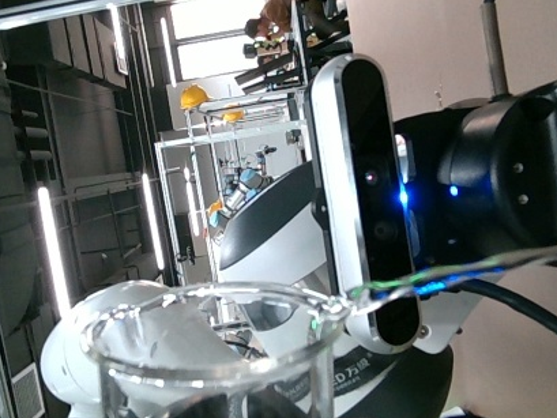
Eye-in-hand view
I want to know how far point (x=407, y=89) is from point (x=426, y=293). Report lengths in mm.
~714 millimetres.
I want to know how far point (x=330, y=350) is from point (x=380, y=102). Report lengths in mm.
~157 millimetres.
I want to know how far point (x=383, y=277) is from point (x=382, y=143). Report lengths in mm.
~60 millimetres.
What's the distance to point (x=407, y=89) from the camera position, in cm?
~91.3 centimetres.
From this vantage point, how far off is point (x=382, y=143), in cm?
~24.0 centimetres.
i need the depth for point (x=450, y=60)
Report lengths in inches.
~26.8 inches.
